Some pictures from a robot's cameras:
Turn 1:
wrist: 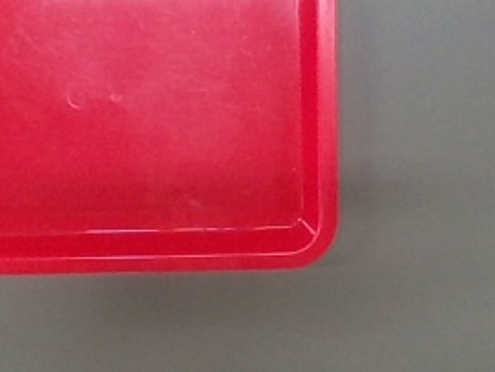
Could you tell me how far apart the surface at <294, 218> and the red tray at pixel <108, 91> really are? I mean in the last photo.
Between the surface at <294, 218> and the red tray at pixel <108, 91>, the distance is 17.8 centimetres.
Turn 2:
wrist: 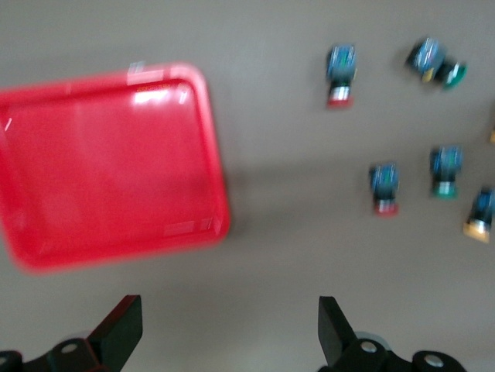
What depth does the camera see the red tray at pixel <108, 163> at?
The photo places the red tray at pixel <108, 163> at a depth of 45.2 centimetres.
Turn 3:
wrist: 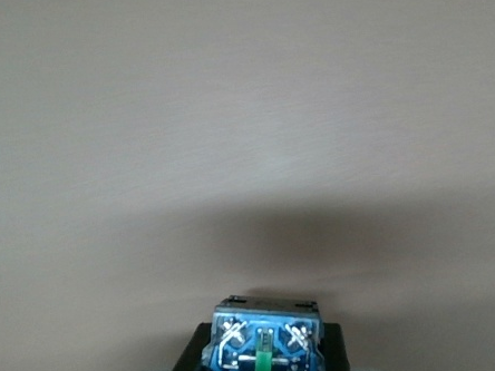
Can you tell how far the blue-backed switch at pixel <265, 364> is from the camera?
The camera sees the blue-backed switch at pixel <265, 364> at a depth of 13.5 centimetres.
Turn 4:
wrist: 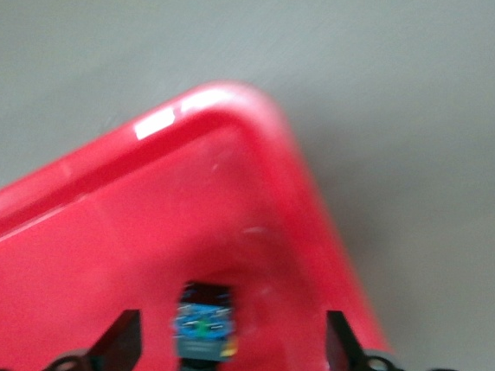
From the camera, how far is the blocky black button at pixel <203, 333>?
In camera coordinates, the blocky black button at pixel <203, 333> has a depth of 21.0 centimetres.
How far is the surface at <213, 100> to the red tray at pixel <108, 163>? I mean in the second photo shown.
As the crow flies, the surface at <213, 100> to the red tray at pixel <108, 163> is 18.5 centimetres.
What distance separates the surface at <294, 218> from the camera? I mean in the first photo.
Looking through the camera, the surface at <294, 218> is about 57.3 centimetres away.
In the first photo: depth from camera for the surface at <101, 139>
The surface at <101, 139> has a depth from the camera of 55.2 centimetres.
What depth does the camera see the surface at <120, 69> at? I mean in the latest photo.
The surface at <120, 69> sits 20.0 centimetres from the camera.
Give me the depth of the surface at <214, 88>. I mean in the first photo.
Measured from the camera, the surface at <214, 88> is 54.6 centimetres away.
